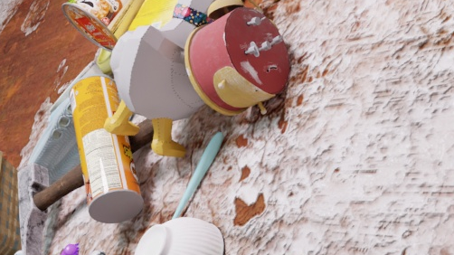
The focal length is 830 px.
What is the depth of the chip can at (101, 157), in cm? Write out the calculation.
Edge pixels: (85, 77), (119, 223)
True size across the line of sight ~ 21.1 cm
Apparent size = sqrt((119 - 85)**2 + (223 - 77)**2) = 150 px
Depth = focal length * true size / apparent size = 830 * 21.1 / 150 = 116.8 cm
